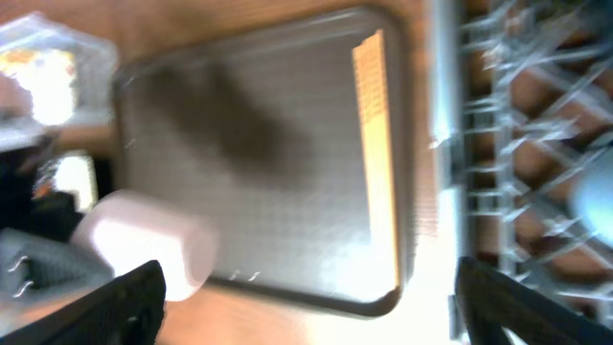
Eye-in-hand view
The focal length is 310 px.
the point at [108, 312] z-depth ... 67 mm
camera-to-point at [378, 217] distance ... 297 mm
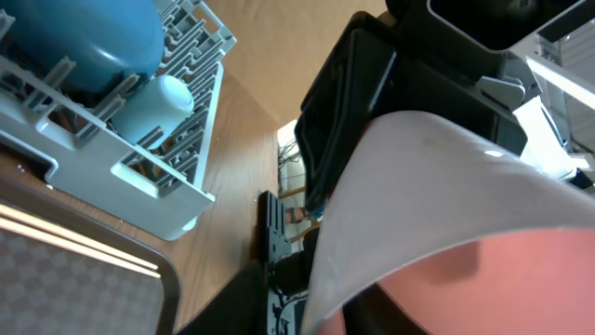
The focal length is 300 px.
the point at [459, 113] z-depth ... 138 mm
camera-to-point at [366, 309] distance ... 65 mm
